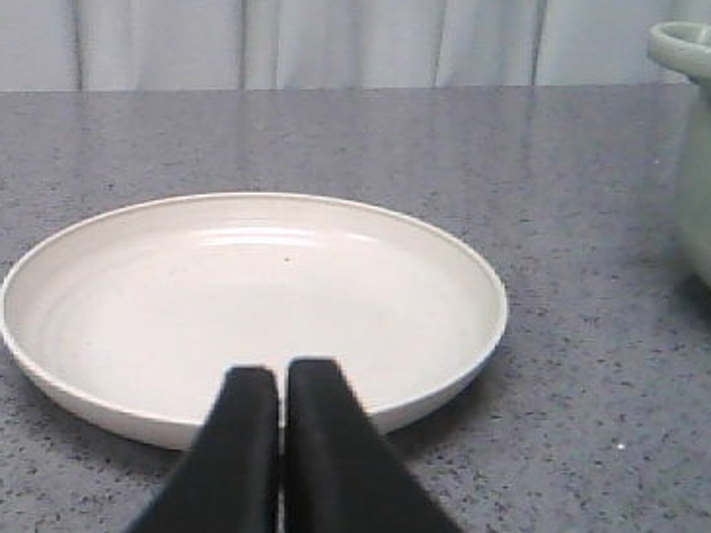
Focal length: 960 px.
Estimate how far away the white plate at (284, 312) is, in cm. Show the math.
True span ≈ 18.8 cm
Opposite edges: (5, 338), (505, 293)
Span in pixels = √((505 − 5)² + (338 − 293)²) = 502 px
Distance = focal length × true span ÷ span in pixels = 960 × 18.8 ÷ 502 = 36.0 cm
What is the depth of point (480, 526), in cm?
29.2
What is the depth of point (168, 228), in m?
0.454
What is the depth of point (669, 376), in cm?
37.3
